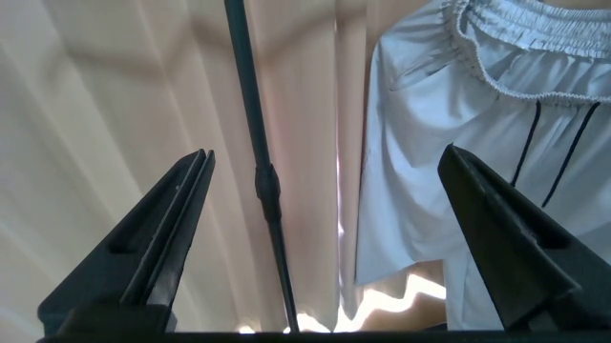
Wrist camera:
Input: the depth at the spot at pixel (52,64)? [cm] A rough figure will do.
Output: 44 cm
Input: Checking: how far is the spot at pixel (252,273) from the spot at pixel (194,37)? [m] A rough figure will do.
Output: 0.65 m
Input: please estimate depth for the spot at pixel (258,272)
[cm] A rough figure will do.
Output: 90 cm
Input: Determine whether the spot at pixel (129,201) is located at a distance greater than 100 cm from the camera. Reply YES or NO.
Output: NO
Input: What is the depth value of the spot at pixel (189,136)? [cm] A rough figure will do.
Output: 60 cm
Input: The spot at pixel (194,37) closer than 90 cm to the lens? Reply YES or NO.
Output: YES
